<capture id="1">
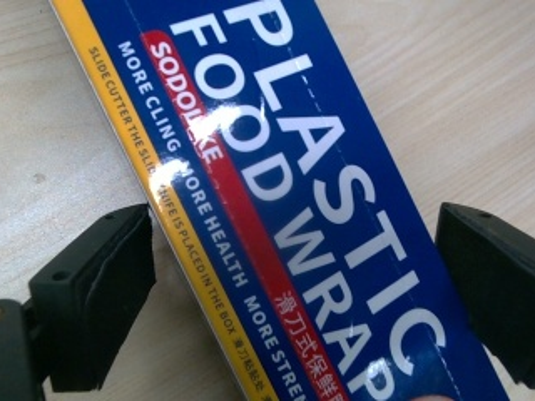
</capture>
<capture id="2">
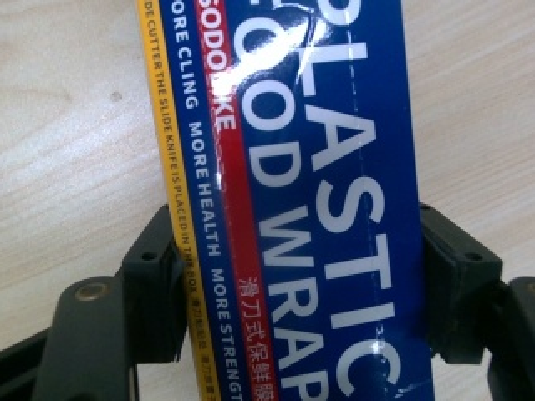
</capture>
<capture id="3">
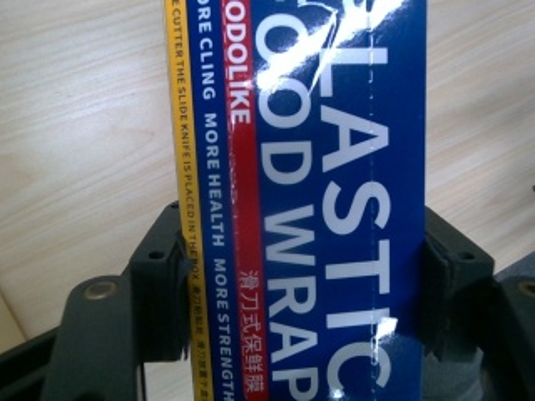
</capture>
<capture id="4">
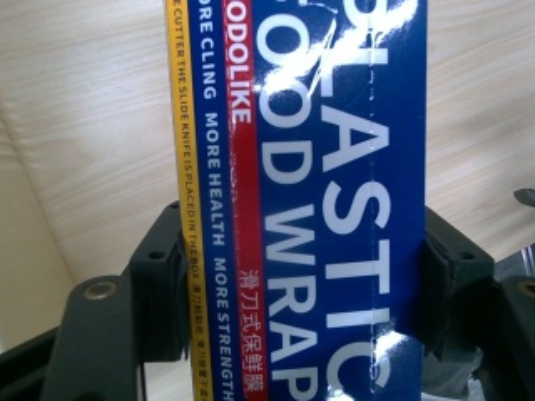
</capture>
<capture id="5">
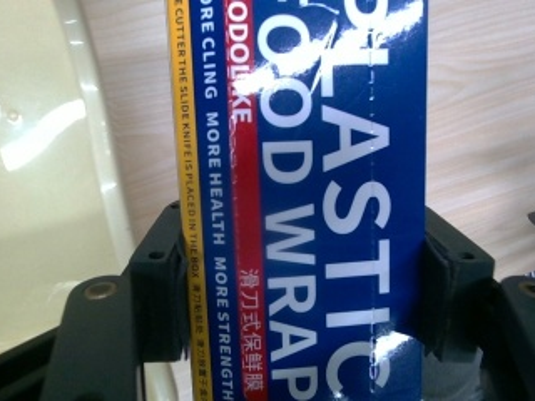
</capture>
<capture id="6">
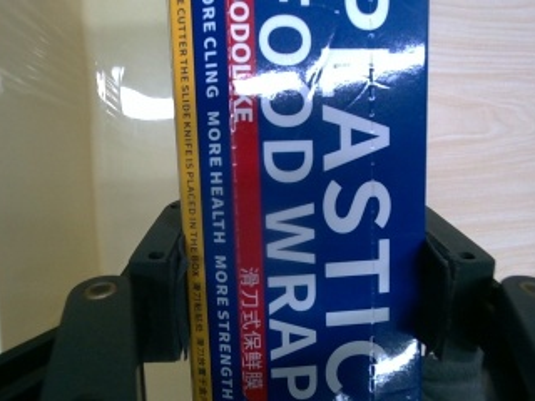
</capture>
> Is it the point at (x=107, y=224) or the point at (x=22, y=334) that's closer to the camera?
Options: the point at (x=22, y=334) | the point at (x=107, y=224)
the point at (x=22, y=334)
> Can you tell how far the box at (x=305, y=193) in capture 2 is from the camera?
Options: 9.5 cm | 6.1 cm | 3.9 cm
6.1 cm
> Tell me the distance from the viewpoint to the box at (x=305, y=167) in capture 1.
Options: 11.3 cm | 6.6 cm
6.6 cm
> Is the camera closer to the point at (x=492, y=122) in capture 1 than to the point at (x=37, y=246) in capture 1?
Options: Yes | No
No
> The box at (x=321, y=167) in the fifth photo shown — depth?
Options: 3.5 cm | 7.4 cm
7.4 cm
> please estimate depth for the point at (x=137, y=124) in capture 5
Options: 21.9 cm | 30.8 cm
30.8 cm
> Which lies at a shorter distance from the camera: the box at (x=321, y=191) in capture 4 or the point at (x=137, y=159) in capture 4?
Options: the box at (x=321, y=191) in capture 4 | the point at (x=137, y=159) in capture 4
the box at (x=321, y=191) in capture 4
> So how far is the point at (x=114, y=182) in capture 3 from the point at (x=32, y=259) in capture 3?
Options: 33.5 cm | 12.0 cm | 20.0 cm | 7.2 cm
7.2 cm
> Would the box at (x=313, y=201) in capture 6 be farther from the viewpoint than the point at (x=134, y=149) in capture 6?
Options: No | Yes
No
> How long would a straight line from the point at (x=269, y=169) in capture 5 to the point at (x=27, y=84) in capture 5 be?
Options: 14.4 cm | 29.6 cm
29.6 cm
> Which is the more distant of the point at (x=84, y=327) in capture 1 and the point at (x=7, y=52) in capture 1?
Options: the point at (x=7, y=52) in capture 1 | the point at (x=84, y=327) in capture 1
the point at (x=7, y=52) in capture 1
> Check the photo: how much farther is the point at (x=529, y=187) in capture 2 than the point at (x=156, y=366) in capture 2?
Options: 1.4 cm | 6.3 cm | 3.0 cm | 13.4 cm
3.0 cm
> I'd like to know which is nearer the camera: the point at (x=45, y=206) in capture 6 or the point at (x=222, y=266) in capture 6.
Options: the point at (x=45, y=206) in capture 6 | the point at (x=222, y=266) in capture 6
the point at (x=222, y=266) in capture 6
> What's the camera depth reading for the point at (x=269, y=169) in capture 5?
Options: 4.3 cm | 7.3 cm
7.3 cm
